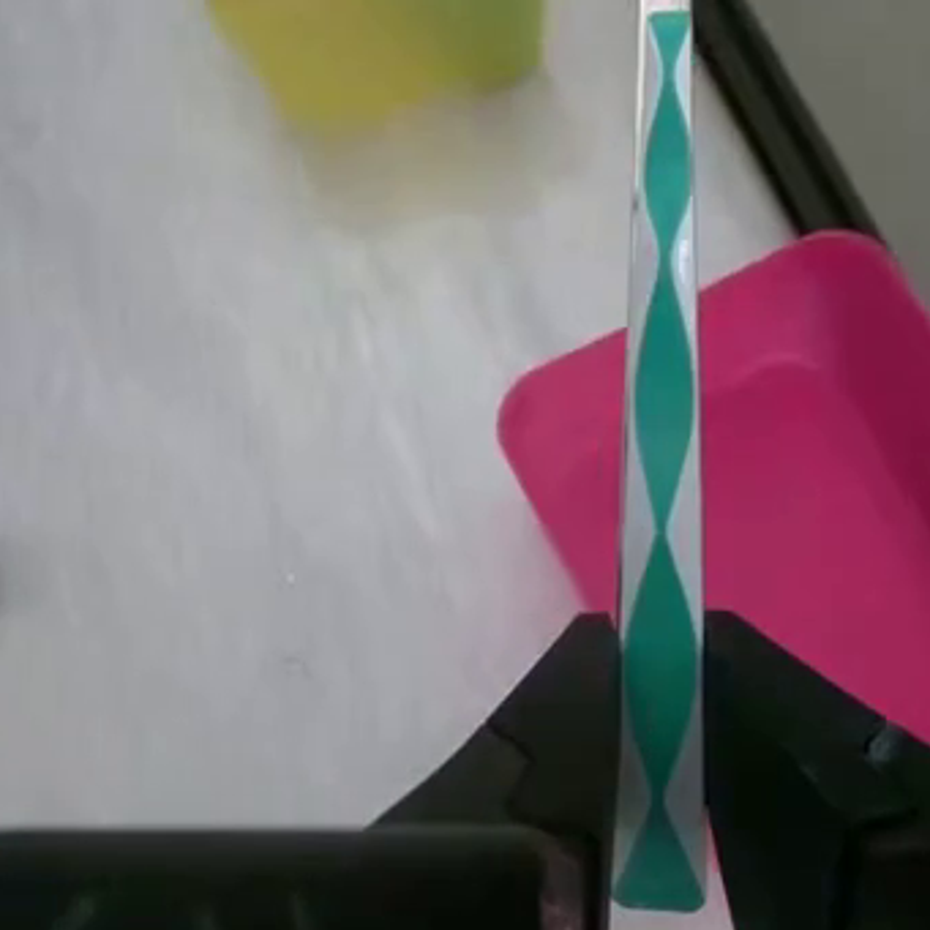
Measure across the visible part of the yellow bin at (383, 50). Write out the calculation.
Actual size ≈ 10.8 cm
Edge pixels: (252, 70), (530, 70)
Apparent size = 530 - 252 = 278 px
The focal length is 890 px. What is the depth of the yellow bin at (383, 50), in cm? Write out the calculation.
Depth = focal length * actual size / apparent size = 890 * 10.8 / 278 = 34.6 cm
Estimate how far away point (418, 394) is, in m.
0.327
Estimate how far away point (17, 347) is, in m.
0.340
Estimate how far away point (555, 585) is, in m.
0.306
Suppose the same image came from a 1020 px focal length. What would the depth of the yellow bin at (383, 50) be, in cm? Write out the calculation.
Depth = focal length * actual size / apparent size = 1020 * 10.8 / 278 = 39.6 cm
